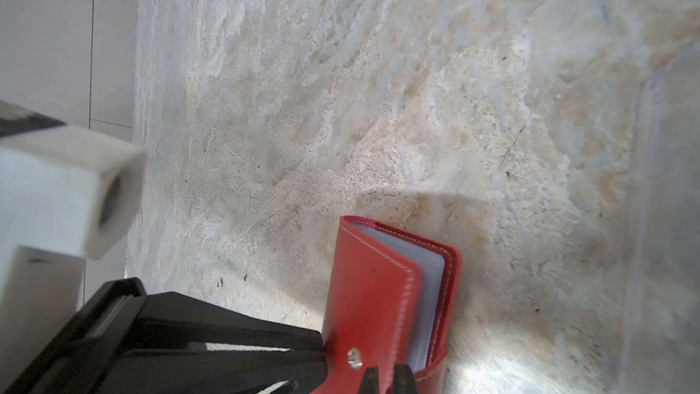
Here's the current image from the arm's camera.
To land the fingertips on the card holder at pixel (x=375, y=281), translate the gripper 4 millimetres to the left, 9 millimetres up and 41 millimetres forward.
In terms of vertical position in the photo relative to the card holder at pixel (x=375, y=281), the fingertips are further down.
